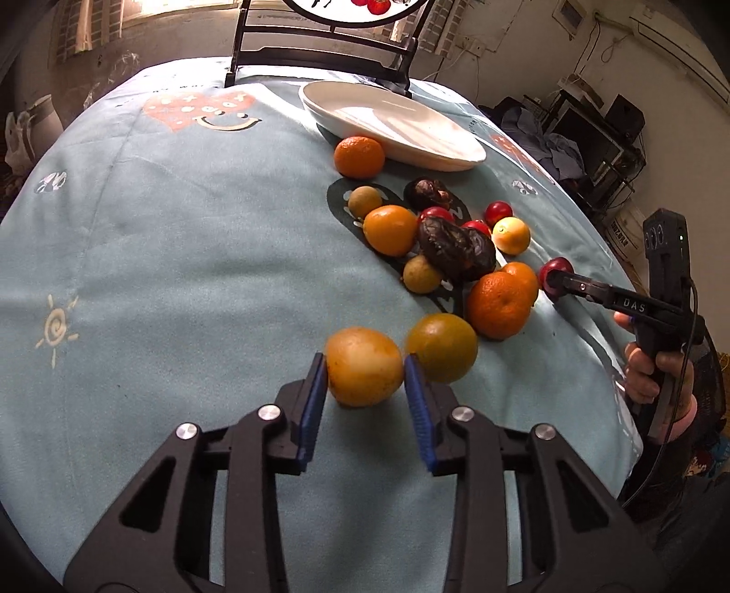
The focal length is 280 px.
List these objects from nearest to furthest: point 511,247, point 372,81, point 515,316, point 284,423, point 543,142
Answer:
point 284,423 < point 515,316 < point 511,247 < point 372,81 < point 543,142

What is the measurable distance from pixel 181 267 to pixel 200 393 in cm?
7.8

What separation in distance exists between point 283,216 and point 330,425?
0.143 metres

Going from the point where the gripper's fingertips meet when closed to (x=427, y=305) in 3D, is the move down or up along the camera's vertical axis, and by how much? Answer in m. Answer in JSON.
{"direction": "up", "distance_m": 0.024}

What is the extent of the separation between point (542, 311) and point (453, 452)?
0.701 ft

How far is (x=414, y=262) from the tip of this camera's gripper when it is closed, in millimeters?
76

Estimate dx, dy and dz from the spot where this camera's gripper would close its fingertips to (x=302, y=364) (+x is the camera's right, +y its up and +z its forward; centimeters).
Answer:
(-3.2, -0.4, 0.7)

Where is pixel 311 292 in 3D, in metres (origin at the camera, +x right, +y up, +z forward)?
(-0.032, -0.002, 0.163)

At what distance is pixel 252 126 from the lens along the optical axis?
25.8 cm

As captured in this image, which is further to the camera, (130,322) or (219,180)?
(219,180)

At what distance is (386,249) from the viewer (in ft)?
0.621

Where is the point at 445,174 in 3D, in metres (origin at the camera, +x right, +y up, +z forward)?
(0.097, 0.139, 0.310)

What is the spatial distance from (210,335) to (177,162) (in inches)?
6.73

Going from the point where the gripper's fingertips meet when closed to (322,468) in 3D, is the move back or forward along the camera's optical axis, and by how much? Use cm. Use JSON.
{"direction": "back", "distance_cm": 2.1}

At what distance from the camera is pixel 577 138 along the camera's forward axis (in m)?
1.051

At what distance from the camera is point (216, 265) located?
152mm

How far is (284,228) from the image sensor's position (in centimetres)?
18.5

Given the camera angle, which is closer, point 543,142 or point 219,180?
point 219,180

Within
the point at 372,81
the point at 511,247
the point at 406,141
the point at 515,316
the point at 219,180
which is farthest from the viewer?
the point at 372,81

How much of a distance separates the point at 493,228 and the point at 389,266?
0.146m

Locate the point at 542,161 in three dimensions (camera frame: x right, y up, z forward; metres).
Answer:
(0.743, 0.534, 0.912)

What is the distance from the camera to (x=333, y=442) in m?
0.118

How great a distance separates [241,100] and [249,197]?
0.226 metres

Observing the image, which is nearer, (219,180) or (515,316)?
(515,316)

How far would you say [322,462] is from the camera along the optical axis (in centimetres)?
11.1

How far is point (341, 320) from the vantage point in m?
0.159

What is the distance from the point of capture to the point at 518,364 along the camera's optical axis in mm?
177
